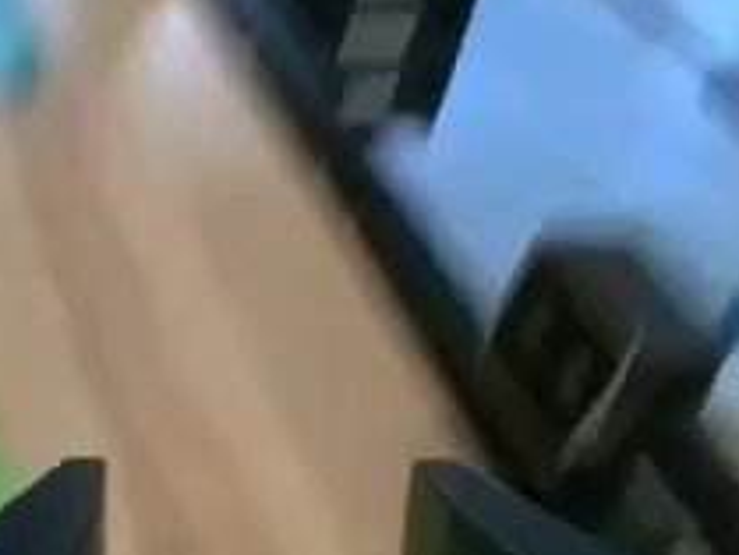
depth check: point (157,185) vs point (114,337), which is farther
point (157,185)

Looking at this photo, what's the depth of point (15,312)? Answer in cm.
30.1 cm

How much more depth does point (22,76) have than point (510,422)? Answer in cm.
10.0 cm

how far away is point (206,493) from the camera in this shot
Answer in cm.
26.9 cm

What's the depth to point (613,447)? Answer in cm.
27.2 cm

